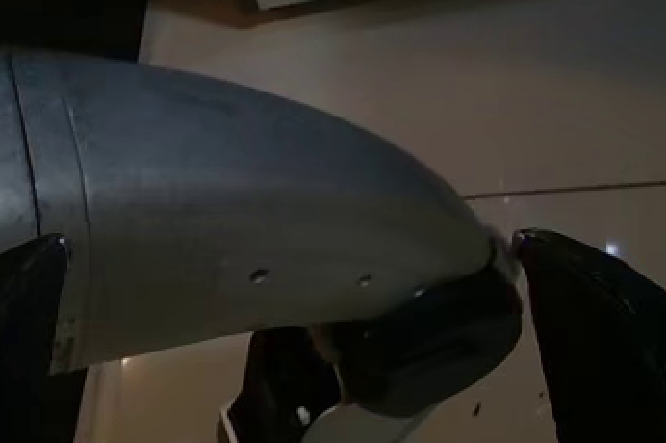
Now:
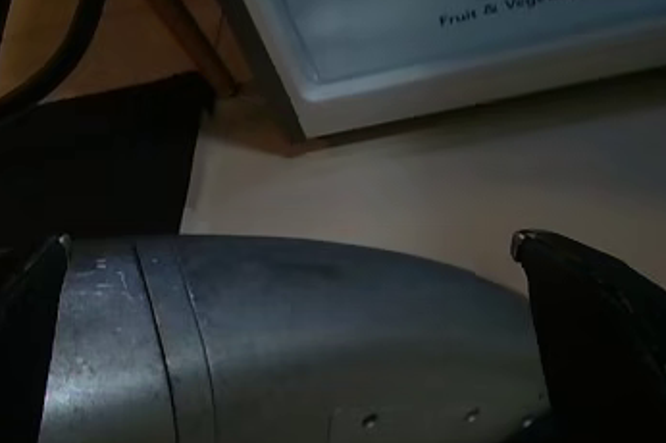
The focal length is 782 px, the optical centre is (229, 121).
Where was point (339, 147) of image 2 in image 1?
[291, 19]
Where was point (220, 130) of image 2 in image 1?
[171, 0]
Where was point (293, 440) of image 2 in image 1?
moved
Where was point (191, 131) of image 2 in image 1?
[140, 2]
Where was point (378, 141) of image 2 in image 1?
[331, 13]
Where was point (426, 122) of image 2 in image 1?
out of view
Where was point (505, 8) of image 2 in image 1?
out of view
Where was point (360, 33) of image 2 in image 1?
out of view
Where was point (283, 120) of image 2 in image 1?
out of view
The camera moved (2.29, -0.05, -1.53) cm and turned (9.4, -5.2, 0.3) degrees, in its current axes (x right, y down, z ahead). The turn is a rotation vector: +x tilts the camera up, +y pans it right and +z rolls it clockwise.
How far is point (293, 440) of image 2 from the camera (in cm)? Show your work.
Match in image 1: it moved, so can't triangulate
Depth ≈ 23.5 cm
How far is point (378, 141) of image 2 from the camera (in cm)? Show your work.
Match in image 1: (331, 13)
Lens distortion: small
With the camera's turn undone = (331, 13) rotated by (-9.4, 5.2, -0.3) degrees = (403, 141)
Shift in x = 403 - 378 = 25 px
Pixels from centre = 403 - 229 = 174 px
Depth = (focal length × move right - pixels from centre × move ahead) / shift = (782 × 2.29 - 174 × (-1.53)) / 25 = (1790.78 - (-266.22)) / 25 = 2057 / 25 = 82.3 cm
